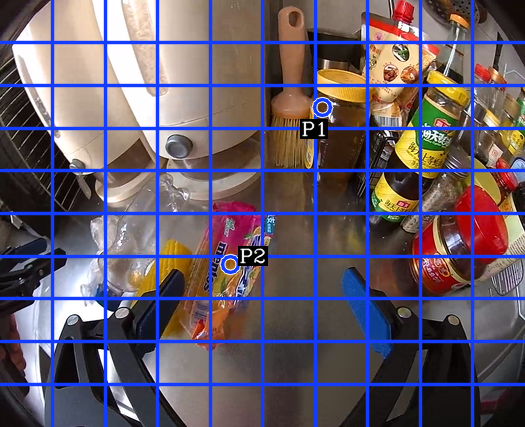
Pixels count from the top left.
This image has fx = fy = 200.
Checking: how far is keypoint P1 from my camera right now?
approx. 0.170 m
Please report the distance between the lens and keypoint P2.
approx. 0.201 m
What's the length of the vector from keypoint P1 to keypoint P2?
approx. 0.181 m
